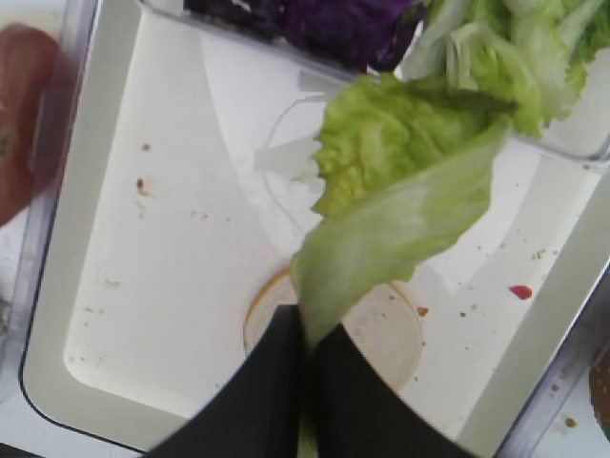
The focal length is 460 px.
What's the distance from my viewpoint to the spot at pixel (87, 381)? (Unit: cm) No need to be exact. About 28cm.
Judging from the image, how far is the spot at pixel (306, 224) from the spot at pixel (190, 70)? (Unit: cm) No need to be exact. About 9cm.
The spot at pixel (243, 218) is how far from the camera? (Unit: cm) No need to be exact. About 24cm.
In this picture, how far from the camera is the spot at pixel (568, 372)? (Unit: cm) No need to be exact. About 25cm.
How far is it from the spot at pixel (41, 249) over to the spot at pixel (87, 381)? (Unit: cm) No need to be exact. About 9cm.
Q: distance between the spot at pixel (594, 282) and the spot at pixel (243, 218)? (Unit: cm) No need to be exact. About 17cm.
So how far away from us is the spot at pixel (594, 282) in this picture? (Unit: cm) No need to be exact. About 22cm.
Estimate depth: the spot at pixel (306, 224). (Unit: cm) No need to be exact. About 24cm.
